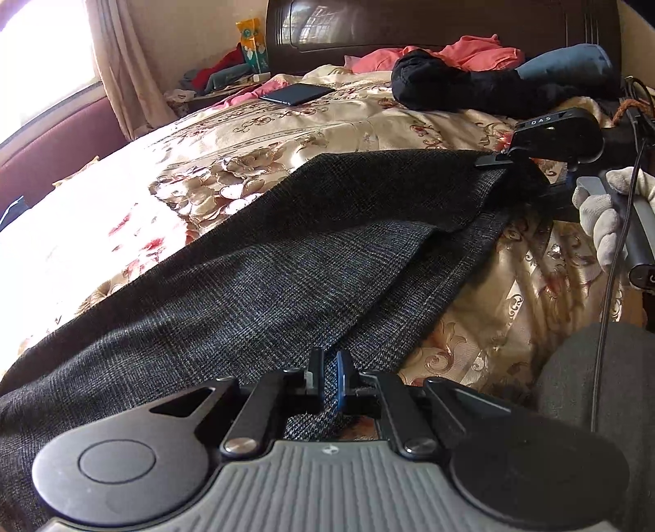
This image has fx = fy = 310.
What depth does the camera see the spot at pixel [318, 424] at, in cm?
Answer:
14.3cm
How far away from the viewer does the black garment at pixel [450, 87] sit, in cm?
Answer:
48.0cm
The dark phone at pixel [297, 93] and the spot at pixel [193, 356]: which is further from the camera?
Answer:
the dark phone at pixel [297, 93]
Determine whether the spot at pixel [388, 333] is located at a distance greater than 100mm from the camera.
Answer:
yes
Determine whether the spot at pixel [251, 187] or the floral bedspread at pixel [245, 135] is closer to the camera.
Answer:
the spot at pixel [251, 187]
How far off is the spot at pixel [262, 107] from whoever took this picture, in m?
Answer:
0.759m
